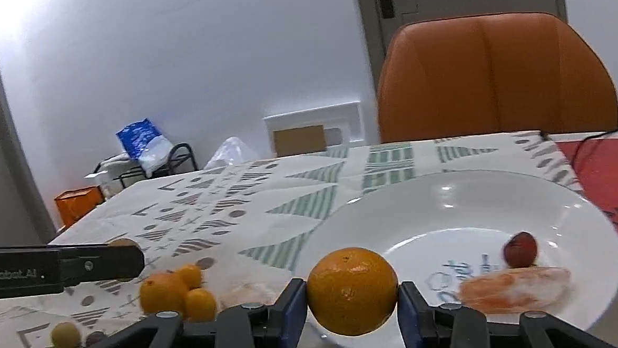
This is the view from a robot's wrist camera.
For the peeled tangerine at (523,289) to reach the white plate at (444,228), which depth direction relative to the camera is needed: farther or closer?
Farther

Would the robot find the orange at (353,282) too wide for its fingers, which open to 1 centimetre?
Yes

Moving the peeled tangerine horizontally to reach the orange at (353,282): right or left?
Left

